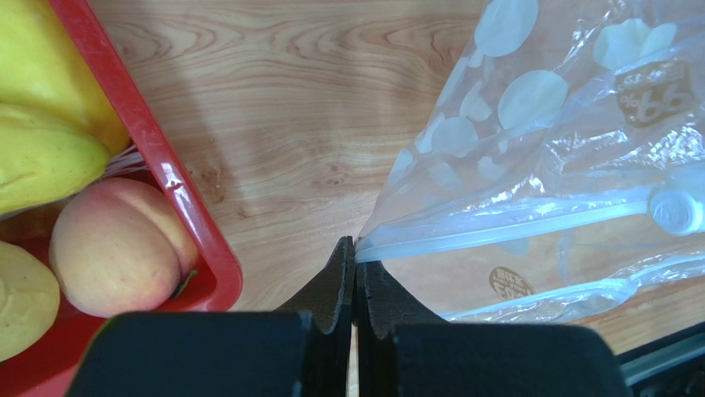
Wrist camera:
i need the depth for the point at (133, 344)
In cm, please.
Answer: 3.1 centimeters
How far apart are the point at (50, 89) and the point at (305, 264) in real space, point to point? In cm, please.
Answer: 19.2 centimeters
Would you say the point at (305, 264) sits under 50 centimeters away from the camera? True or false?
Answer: True
